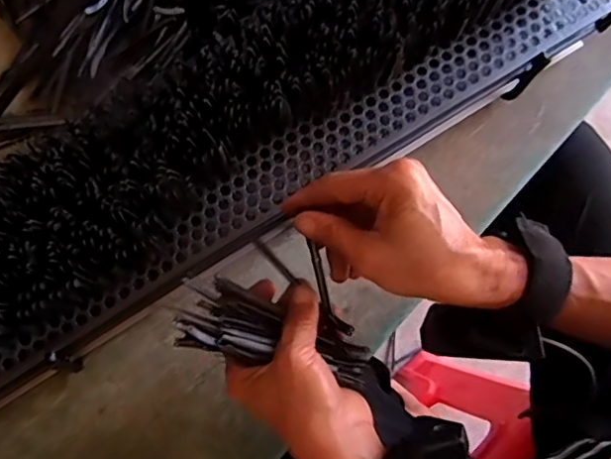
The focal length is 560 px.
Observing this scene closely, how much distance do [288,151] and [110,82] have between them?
0.618 feet

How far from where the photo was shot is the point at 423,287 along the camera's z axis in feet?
1.060

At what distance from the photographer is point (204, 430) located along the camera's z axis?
0.430 meters

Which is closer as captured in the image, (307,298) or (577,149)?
(307,298)

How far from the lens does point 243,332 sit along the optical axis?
345 mm

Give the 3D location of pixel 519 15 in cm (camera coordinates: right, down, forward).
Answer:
(16.1, -16.5, 46.6)

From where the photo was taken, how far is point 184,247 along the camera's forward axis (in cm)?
39.9

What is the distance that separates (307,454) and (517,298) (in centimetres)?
14.5

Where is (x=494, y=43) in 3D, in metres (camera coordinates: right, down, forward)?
(0.141, -0.142, 0.459)

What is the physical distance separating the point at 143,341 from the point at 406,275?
23.4 cm

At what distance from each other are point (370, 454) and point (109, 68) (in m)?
0.381

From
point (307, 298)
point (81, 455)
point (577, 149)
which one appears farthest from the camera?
point (577, 149)

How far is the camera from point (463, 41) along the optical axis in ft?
1.505

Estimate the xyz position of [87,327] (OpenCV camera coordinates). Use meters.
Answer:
(-0.156, 0.070, 0.383)

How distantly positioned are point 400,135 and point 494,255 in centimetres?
14.2

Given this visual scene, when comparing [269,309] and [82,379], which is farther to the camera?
[82,379]

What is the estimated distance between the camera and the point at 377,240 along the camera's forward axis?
326 mm

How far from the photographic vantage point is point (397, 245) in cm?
32.1

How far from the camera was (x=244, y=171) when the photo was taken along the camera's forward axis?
0.416 m

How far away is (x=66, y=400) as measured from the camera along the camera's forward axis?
42.8cm

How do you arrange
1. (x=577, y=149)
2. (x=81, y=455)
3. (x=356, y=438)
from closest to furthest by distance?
1. (x=356, y=438)
2. (x=81, y=455)
3. (x=577, y=149)

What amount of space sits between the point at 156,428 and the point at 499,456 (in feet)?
1.095

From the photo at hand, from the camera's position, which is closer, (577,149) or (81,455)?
(81,455)
